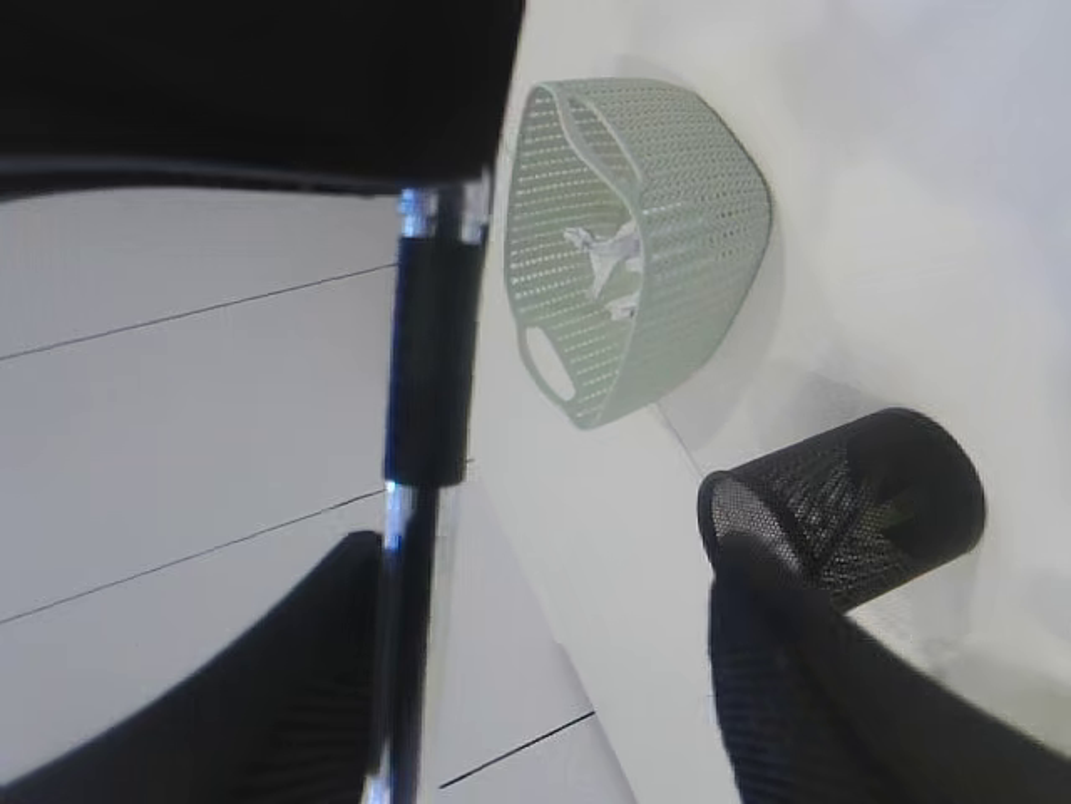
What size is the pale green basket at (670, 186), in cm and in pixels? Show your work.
Real size ≈ 19.8 cm
Edge pixels: (630, 413), (644, 80)
Apparent size = √((644 - 630)² + (413 - 80)²) = 333 px
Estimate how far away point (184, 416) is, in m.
1.198
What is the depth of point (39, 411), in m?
1.176
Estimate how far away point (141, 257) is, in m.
1.348
